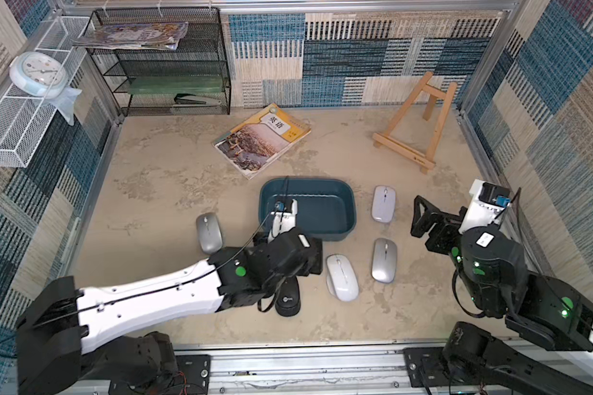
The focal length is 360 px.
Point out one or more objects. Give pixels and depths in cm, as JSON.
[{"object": "magazine on shelf top", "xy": [163, 35], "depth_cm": 88.7}, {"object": "black wire mesh shelf", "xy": [191, 78], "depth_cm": 113.8}, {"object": "black stapler on shelf", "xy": [181, 99], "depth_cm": 110.8}, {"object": "white round clock", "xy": [43, 76], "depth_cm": 76.6}, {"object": "small wooden easel", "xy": [395, 146], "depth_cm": 106.5}]
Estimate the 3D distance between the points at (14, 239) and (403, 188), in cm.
95.8
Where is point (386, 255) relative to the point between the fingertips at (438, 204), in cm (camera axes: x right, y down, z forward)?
-3.8, 15.5, 19.9
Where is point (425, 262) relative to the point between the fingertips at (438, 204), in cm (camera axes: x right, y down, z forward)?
6.2, 17.8, 21.2
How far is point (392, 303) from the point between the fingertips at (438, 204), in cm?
30.0
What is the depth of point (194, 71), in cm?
114.1
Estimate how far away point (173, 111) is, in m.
1.091
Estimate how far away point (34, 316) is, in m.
0.433
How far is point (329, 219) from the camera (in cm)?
97.0
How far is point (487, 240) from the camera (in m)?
0.486
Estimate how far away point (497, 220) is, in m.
0.550
